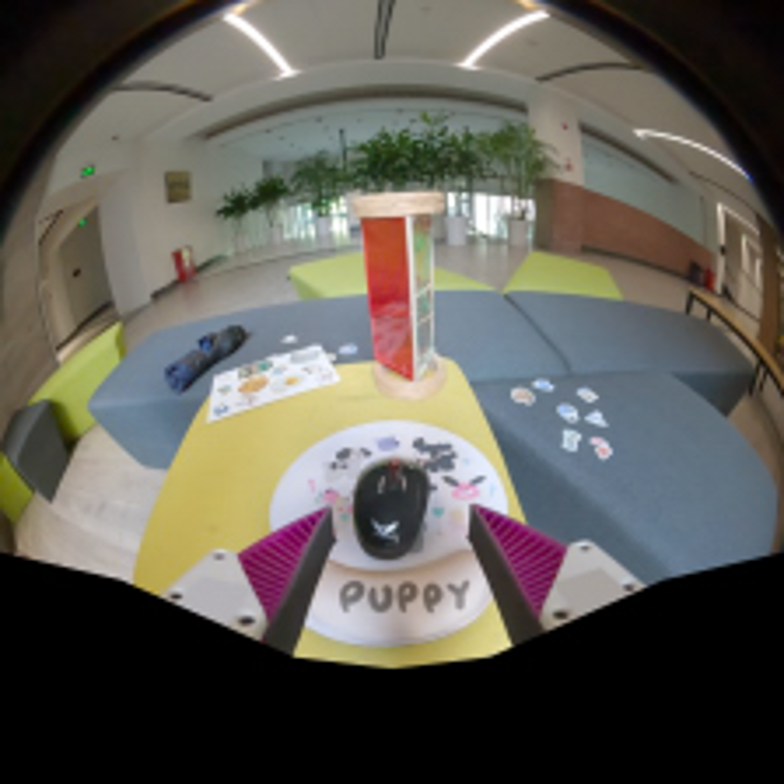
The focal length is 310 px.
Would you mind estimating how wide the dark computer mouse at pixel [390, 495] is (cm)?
5.5
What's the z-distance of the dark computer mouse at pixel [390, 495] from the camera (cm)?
23.1
